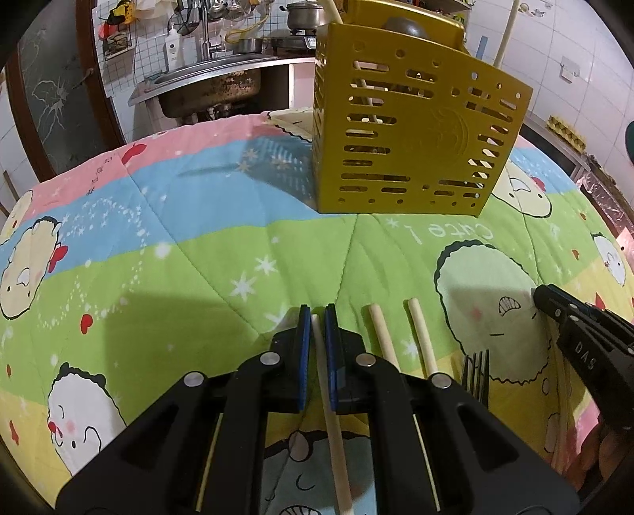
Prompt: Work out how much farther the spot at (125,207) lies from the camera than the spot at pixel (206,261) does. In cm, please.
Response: Roughly 2.6cm.

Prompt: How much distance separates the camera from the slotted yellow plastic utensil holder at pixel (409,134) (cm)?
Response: Roughly 13.2cm.

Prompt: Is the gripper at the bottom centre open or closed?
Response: It is nearly closed, with its fingertips around a thin stick.

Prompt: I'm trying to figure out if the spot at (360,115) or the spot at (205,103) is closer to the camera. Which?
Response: The spot at (360,115).

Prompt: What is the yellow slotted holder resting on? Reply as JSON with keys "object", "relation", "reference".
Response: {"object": "yellow slotted holder", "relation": "on", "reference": "colourful cartoon-printed cloth"}

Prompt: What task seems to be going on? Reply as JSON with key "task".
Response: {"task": "picking up chopsticks, probably to put them in the utensil holder"}

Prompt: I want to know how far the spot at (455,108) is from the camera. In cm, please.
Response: Roughly 11.5cm.

